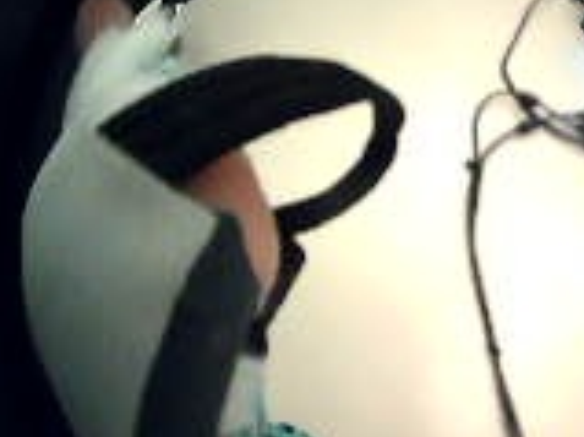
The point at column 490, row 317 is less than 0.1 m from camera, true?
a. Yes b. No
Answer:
b
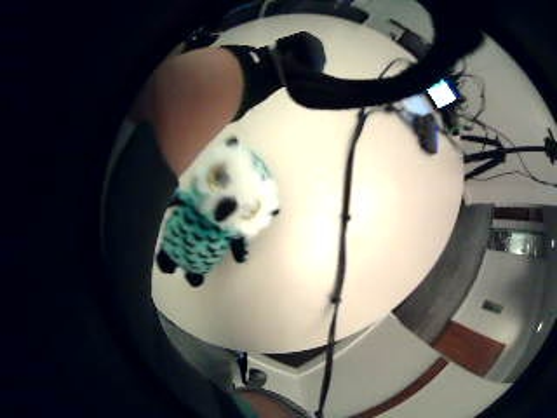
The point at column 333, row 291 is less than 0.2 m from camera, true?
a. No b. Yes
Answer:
b
